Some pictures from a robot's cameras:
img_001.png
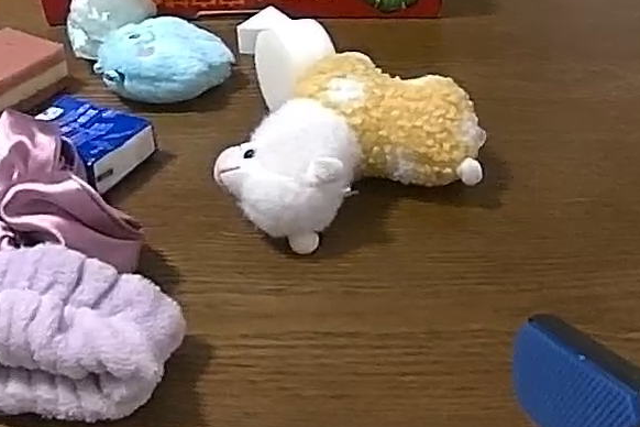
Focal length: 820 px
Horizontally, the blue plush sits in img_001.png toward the left.
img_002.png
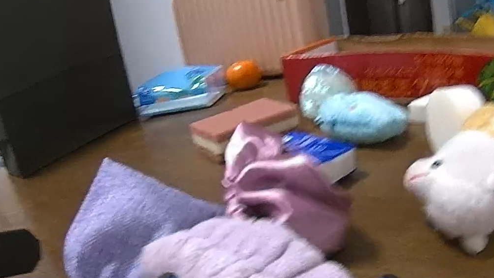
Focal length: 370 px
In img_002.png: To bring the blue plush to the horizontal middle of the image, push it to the left.
